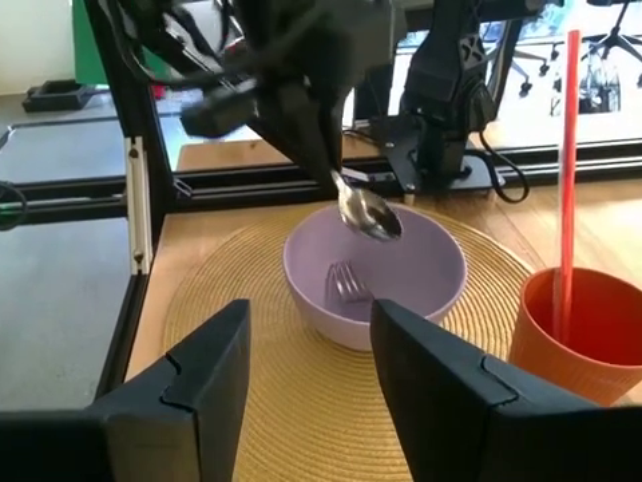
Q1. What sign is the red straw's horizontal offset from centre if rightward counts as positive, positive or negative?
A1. Positive

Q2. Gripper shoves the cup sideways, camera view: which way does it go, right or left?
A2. Right

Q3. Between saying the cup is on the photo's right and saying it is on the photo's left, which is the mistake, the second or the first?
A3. The second

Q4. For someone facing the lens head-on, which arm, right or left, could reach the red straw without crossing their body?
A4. Left

